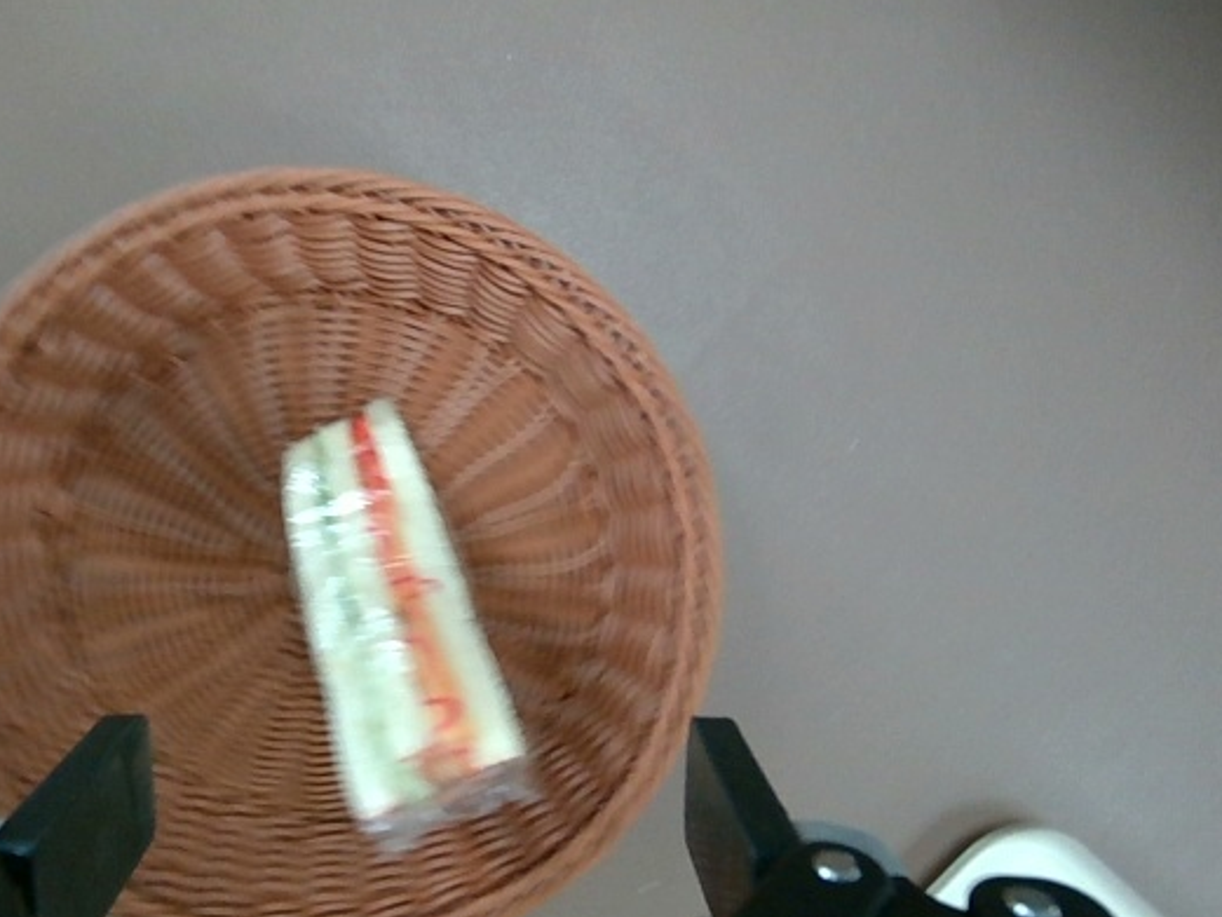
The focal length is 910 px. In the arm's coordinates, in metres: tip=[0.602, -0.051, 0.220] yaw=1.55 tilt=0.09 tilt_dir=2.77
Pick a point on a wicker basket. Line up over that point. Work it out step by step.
Wicker basket: at (94, 568)
Spot straight below the gripper: (442, 565)
Error right in the picture ≈ -0.141 m
Error up in the picture ≈ -0.015 m
Picture right, in the arm's axes = (cos(yaw), sin(yaw)) = (cos(1.55), sin(1.55)) = (0.021, 1.000)
Picture up, in the arm's axes = (-sin(yaw), cos(yaw)) = (-1.000, 0.021)
Move = error right × picture right + error up × picture up = -0.141 × (0.021, 1.000) + (-0.015) × (-1.000, 0.021) = (0.012, -0.141) m
Target = tip + move = (0.602, -0.051) + (0.012, -0.141) = (0.614, -0.192) m
Distance to move = √(0.012² + (-0.141)²) = 0.142 m
Lined up before the move (within 0.02 m)? 0.142 ≥ 0.02, so no
